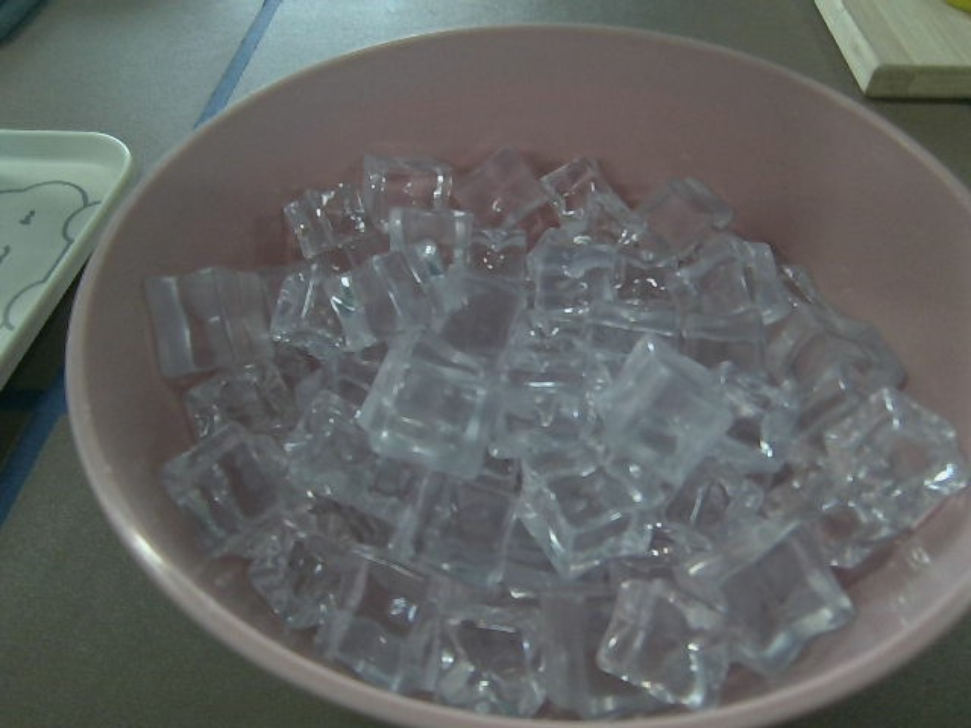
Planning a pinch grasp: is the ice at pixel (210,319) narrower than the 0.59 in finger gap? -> nope
